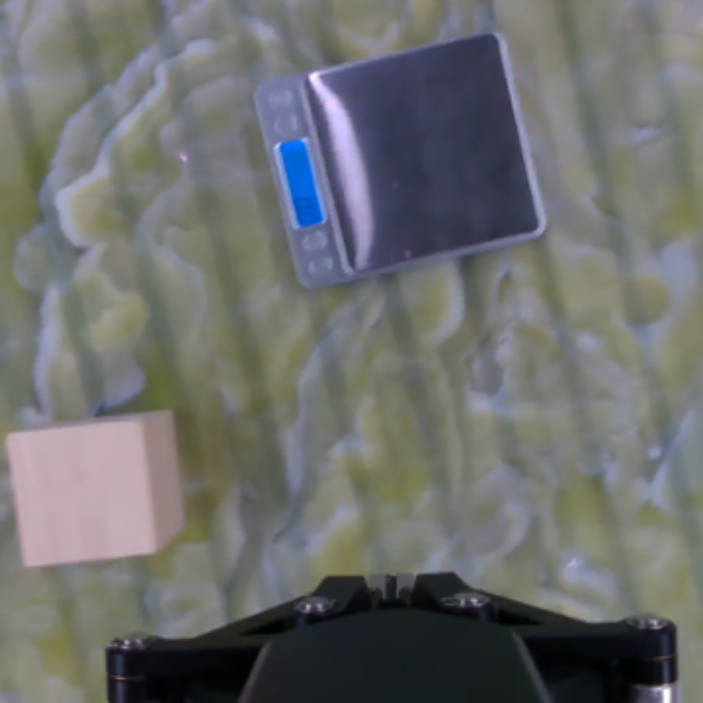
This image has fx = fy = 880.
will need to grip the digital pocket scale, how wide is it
about 12.6cm
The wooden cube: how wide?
about 7.4cm
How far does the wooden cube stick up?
about 6.0cm
